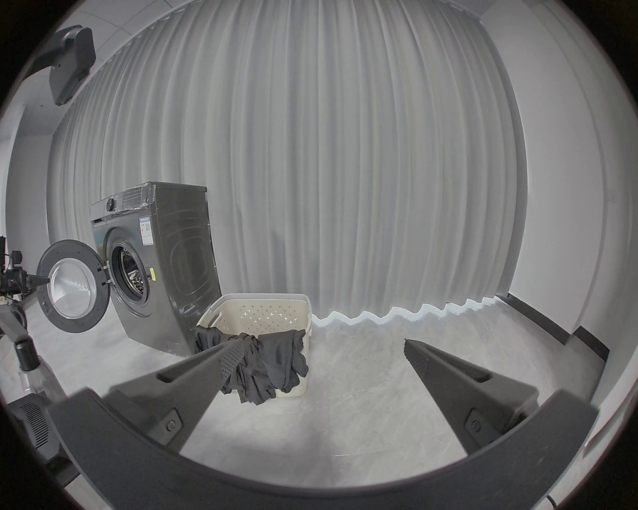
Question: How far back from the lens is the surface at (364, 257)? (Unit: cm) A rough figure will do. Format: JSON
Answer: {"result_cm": 95}

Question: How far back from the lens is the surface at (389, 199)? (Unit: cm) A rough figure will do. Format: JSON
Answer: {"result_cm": 87}

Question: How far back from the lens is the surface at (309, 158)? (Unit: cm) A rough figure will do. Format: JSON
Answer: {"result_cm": 84}

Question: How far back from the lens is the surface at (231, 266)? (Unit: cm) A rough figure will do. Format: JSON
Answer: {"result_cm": 102}

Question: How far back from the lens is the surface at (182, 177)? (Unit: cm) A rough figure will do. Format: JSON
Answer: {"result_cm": 88}

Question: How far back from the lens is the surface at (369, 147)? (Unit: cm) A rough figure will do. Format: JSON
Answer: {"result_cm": 79}

